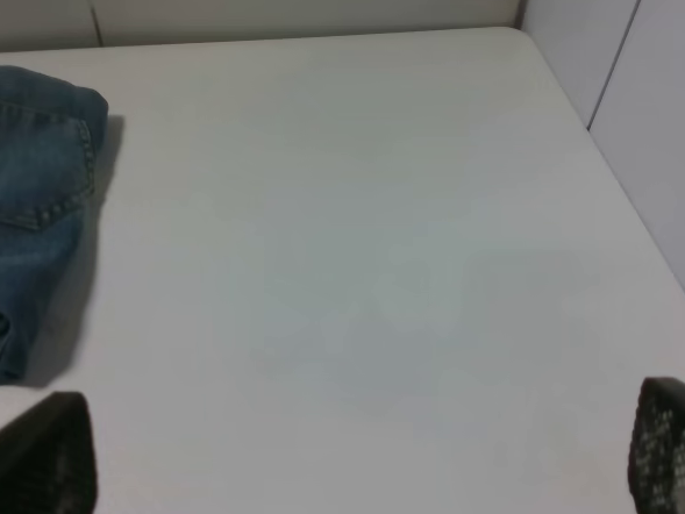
**Question:** If I'm looking through this camera, how far away is the point at (243, 268) (inches)?
**Answer:** 18.9 in

**Question:** What distance is the point at (64, 109) from the camera at (inches)?
**Answer:** 21.8 in

**Question:** Is the point at (389, 234) located more distant from the camera compared to the point at (214, 480)?
**Answer:** yes

**Question:** What depth does the camera see the point at (266, 21) at (inches)?
**Answer:** 26.2 in

**Question:** What is the depth value of the point at (323, 63) (inches)?
**Answer:** 25.5 in

